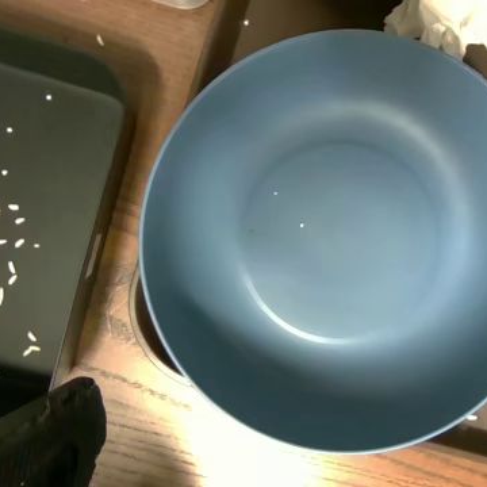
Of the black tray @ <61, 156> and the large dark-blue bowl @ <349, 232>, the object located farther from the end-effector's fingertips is the black tray.
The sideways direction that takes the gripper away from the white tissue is left.
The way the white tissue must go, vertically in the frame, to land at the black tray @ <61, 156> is down.
